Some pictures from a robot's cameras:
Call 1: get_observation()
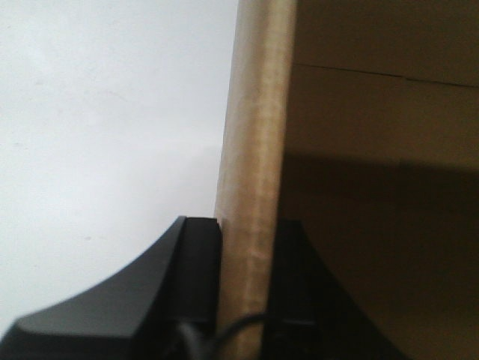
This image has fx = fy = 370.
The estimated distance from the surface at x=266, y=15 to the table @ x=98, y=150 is 13in.
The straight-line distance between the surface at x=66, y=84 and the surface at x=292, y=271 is 15in.
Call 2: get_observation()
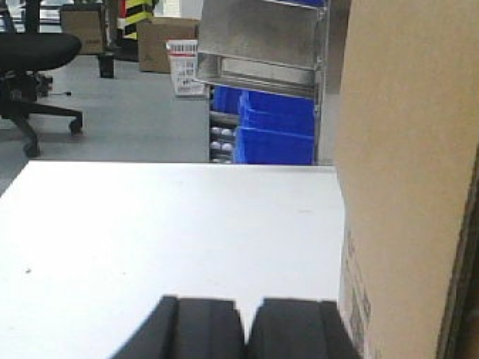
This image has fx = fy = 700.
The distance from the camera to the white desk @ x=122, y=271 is 22in.
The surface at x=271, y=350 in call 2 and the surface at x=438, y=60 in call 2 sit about 4in from each other.
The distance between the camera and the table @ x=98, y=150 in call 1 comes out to 15in.
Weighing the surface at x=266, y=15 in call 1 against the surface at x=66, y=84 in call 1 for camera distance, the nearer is the surface at x=266, y=15 in call 1.
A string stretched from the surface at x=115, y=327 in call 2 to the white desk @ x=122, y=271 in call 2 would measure 3in.
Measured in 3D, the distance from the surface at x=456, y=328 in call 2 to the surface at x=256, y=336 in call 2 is 3in.
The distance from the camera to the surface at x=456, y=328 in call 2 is 6in.
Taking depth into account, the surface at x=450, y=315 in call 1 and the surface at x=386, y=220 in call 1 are 4in apart.
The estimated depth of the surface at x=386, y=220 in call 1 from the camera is 13in.
